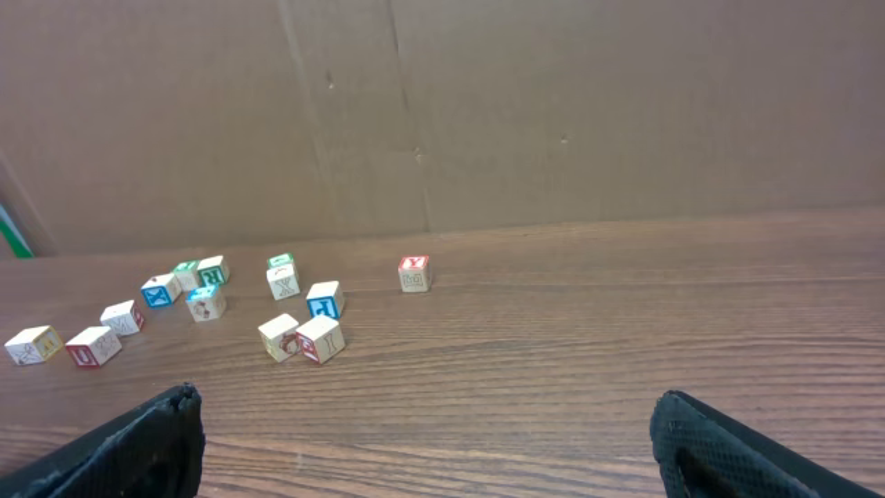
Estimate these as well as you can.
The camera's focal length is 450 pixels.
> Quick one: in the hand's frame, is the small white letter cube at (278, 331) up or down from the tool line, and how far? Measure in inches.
down 7.0
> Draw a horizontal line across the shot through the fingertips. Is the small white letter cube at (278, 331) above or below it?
above
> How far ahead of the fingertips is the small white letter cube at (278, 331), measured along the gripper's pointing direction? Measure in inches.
11.0
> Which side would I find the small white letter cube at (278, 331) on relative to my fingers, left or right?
left
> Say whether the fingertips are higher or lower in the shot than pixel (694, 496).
higher
